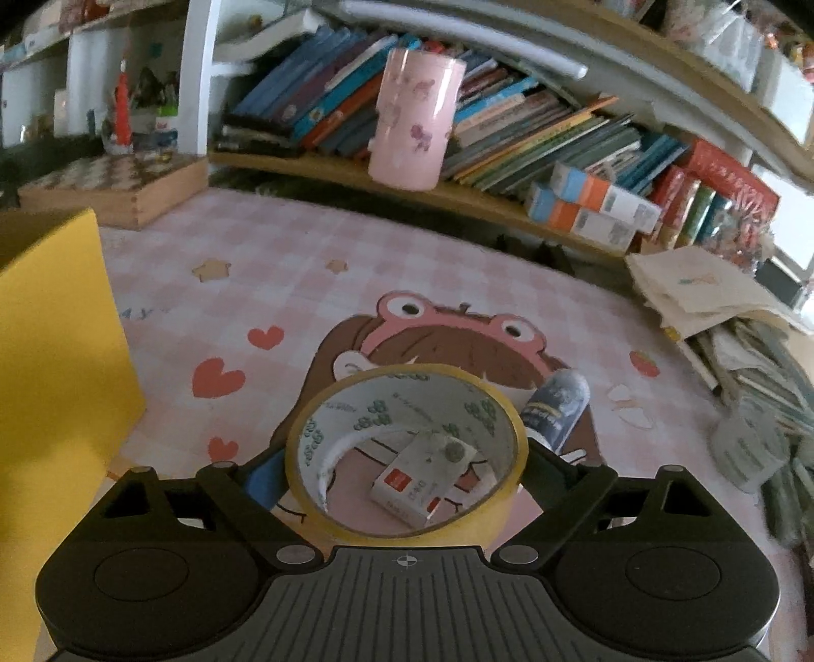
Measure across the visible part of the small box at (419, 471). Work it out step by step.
True size ≈ 3.0 cm
Edges: (397, 455), (448, 491)
Size in the image = √((448 − 397)² + (491 − 455)²) = 62 px
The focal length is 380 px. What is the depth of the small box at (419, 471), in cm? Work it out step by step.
Depth = focal length × true size ÷ size in the image = 380 × 3.0 ÷ 62 = 18.4 cm
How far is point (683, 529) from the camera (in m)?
0.056
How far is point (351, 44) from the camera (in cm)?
37.0
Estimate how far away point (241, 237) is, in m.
0.336
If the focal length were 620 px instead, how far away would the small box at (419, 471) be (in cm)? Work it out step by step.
Depth = focal length × true size ÷ size in the image = 620 × 3.0 ÷ 62 = 30.0 cm
